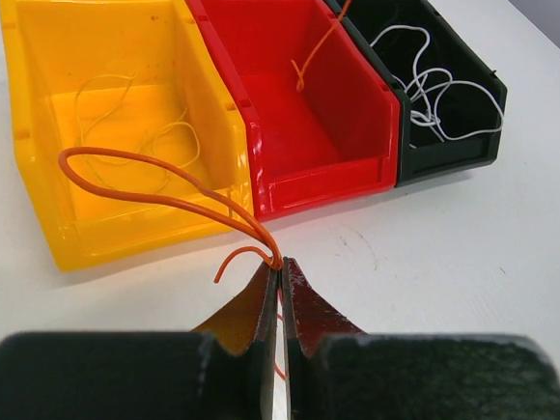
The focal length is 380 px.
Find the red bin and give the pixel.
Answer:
(358, 144)

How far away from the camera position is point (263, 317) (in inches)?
3.40

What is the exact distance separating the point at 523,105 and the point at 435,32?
0.603 feet

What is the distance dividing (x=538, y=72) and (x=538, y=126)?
0.124 m

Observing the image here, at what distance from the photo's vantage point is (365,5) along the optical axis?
0.359 m

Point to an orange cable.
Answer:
(146,182)

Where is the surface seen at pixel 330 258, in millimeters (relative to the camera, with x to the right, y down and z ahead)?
(38, 36, 283)

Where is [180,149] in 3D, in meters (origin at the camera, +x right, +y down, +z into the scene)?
(-0.079, -0.048, 0.302)

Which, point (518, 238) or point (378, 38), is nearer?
point (518, 238)

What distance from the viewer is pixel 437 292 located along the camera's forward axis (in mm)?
287

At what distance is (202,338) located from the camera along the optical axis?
33 millimetres

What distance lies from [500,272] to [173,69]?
32.3 centimetres

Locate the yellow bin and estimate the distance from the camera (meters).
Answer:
(30, 129), 0.196 meters

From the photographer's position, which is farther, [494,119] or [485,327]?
[494,119]

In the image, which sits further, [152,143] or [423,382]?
[152,143]

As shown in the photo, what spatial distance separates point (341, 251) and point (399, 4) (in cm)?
25.8

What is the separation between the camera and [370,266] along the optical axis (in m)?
0.287

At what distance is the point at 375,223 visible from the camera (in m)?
0.311

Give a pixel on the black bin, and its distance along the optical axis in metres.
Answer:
[470, 149], 0.329 metres

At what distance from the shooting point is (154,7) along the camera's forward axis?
28.0 cm

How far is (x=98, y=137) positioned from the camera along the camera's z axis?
0.292m
